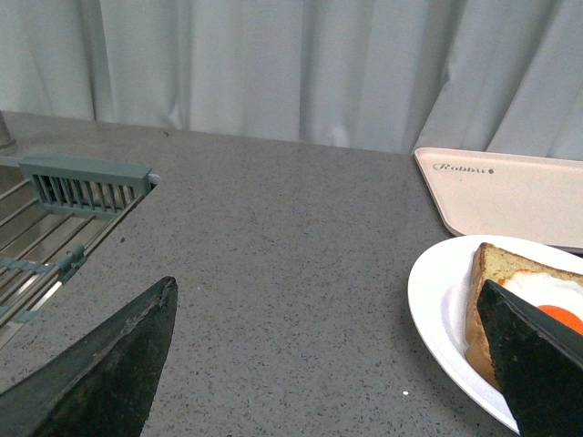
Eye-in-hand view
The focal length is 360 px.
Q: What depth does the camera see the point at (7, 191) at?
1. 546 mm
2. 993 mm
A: 1.
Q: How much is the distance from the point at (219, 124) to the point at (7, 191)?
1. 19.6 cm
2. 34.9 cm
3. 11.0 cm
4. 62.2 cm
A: 2.
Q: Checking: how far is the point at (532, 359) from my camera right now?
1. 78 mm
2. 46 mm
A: 1.
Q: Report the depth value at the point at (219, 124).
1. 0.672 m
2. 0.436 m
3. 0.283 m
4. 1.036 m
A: 1.
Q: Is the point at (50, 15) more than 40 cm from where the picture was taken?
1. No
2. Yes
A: 2.
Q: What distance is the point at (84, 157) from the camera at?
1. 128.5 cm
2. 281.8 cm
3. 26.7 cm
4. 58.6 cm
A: 4.
